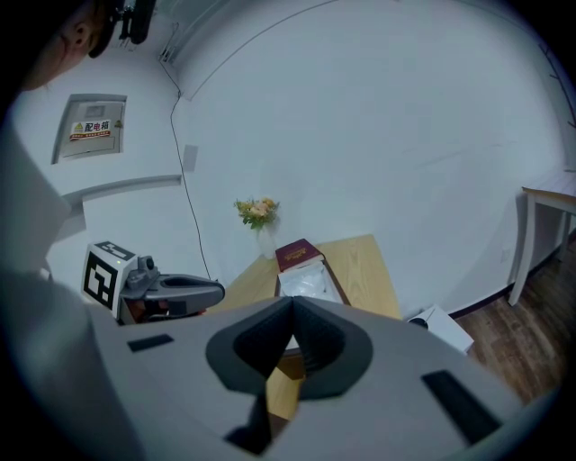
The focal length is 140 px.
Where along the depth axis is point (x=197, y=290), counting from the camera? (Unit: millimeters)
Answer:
148 mm or so.
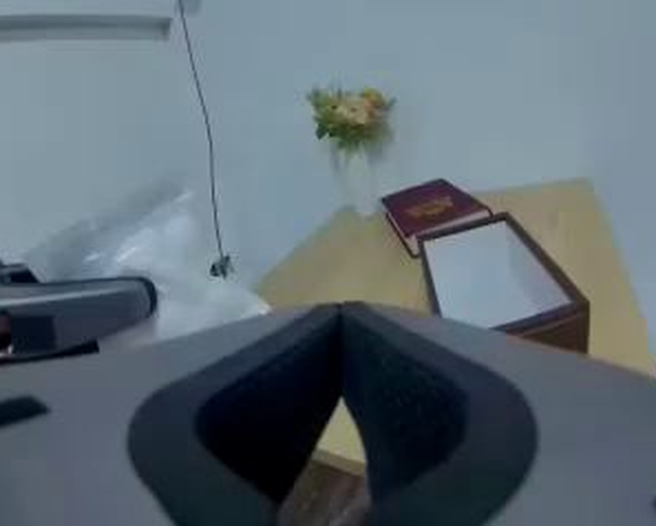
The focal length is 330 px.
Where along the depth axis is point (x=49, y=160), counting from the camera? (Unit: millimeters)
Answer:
711 mm or so.
